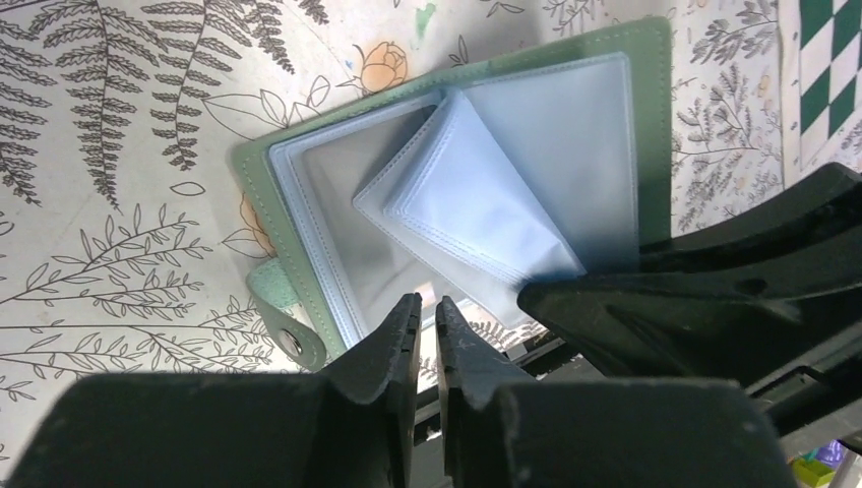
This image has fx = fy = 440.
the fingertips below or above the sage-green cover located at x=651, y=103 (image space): below
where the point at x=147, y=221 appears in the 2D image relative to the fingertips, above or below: above
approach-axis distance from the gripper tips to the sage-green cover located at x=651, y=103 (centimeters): 5.7
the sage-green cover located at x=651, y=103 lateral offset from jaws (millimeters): right by 79
